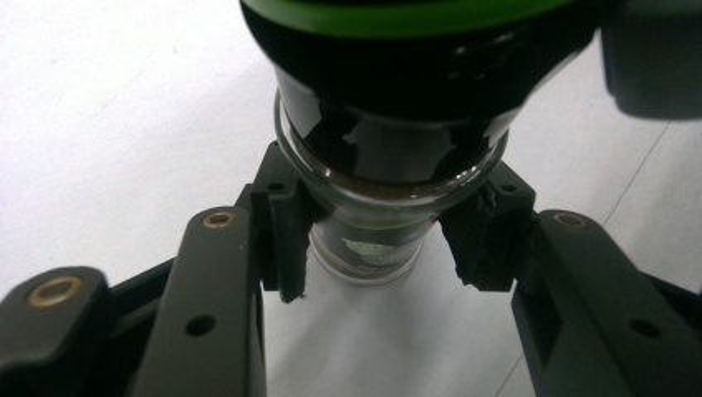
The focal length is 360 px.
[request] When you look at this photo, can you tell me which of the two, the surface at (240, 242) or the surface at (27, 151), is positioned farther away from the camera that took it?
[reply] The surface at (27, 151)
[request] How far into the scene is the surface at (659, 262), counting from the camera?
[reply] Roughly 13.3cm
[request] What distance is the surface at (444, 325) from the camera at?
[reply] Roughly 12.3cm
[request] What's the distance between the surface at (573, 154) and the surface at (444, 325)?
[reply] Roughly 9.2cm
[request] Who's farther from the camera here, the surface at (573, 154) or the surface at (274, 182)?
[reply] The surface at (573, 154)
[request] Based on this photo, what's the distance between the surface at (27, 151) and the surface at (240, 242)?
[reply] Roughly 15.7cm
